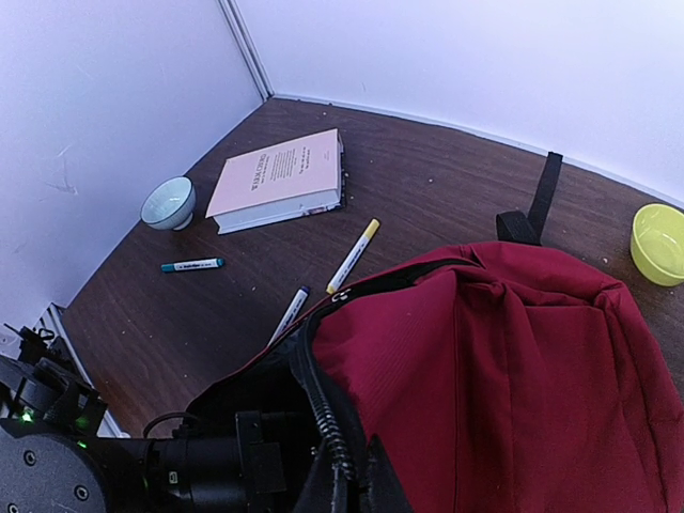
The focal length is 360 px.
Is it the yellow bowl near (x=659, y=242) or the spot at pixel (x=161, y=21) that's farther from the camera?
The spot at pixel (x=161, y=21)
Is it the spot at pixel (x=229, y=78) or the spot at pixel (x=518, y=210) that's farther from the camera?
The spot at pixel (x=229, y=78)
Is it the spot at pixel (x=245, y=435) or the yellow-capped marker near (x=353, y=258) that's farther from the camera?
The yellow-capped marker near (x=353, y=258)
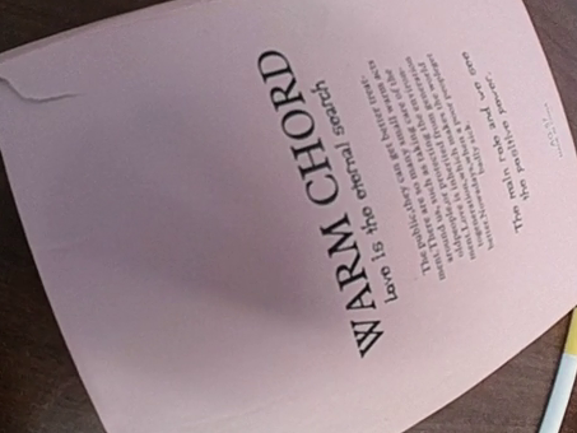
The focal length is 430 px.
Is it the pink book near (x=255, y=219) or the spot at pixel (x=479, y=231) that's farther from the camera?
The spot at pixel (x=479, y=231)
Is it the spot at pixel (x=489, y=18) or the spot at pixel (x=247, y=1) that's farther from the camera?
The spot at pixel (x=489, y=18)
